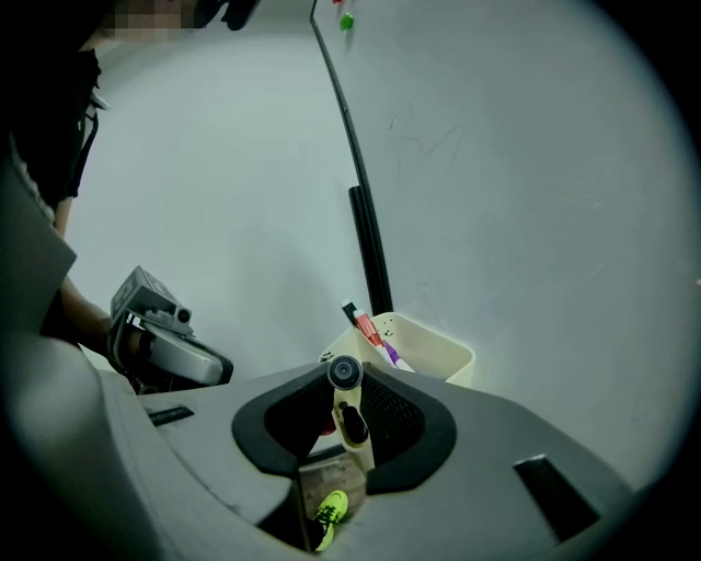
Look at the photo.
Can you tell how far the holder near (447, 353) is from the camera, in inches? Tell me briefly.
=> Roughly 4.8 inches.
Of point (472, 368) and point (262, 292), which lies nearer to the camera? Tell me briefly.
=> Point (472, 368) is closest.
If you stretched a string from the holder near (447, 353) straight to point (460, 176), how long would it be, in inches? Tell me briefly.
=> It comes to 5.3 inches.
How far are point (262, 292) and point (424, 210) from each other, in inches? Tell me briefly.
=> 17.5 inches or so.
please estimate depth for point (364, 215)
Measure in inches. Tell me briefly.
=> Its depth is about 8.1 inches.
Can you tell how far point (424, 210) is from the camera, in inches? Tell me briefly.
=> It's about 4.8 inches away.
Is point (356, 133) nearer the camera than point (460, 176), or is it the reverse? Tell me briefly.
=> I'd say point (460, 176).
